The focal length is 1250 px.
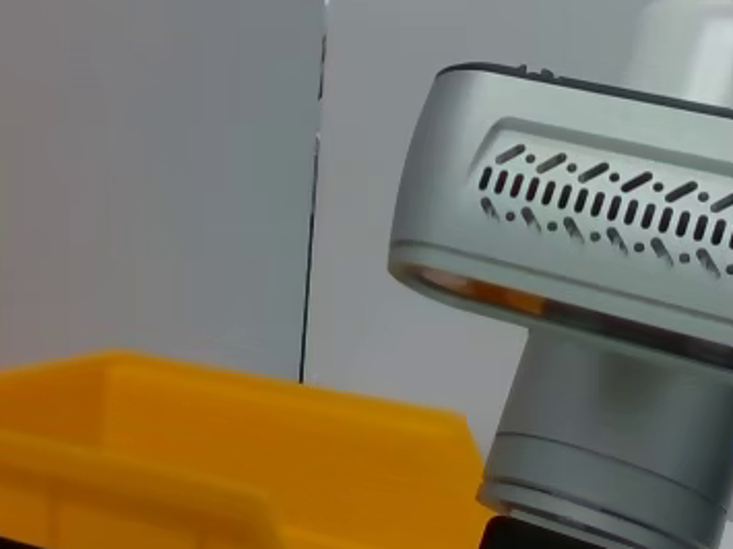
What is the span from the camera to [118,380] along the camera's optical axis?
1.927 feet

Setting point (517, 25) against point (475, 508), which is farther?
point (517, 25)

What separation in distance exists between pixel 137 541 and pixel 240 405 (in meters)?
0.14

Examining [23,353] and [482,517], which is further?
[23,353]

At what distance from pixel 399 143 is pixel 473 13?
0.351ft

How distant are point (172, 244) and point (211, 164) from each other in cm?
6.3

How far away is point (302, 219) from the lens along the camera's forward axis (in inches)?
36.71

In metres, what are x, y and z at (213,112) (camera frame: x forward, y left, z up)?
(0.802, 0.096, 0.103)

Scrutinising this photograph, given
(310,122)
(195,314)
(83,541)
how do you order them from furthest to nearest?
(310,122) → (195,314) → (83,541)

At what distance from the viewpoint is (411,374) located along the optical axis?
36.06 inches

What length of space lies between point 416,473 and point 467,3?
45.9cm

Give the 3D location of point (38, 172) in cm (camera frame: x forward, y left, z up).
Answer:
(65.5, 16.6, 5.2)

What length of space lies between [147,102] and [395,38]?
23.2 cm

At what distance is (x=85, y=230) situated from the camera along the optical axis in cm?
69.6

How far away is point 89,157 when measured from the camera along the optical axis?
27.21 inches

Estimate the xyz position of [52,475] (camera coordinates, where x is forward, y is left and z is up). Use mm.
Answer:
(437, 105, -67)

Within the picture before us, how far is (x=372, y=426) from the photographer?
20.51 inches

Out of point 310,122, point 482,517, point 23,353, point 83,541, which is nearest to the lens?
point 83,541

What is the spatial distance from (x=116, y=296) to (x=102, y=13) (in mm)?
158

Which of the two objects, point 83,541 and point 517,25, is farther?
point 517,25

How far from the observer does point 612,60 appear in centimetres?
84.4

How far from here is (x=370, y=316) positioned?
36.38 inches

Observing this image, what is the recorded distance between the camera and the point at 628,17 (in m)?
0.84
